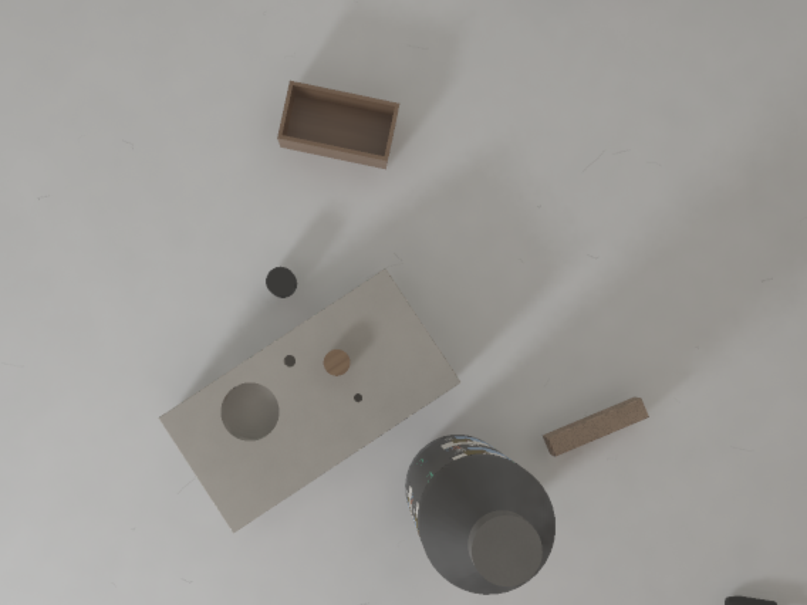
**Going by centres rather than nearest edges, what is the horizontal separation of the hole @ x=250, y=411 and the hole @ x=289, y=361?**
37 mm

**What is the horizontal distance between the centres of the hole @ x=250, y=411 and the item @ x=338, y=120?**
181 mm

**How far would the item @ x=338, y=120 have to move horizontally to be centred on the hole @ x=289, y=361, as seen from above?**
147 mm

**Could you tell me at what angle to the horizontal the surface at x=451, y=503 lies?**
63 deg

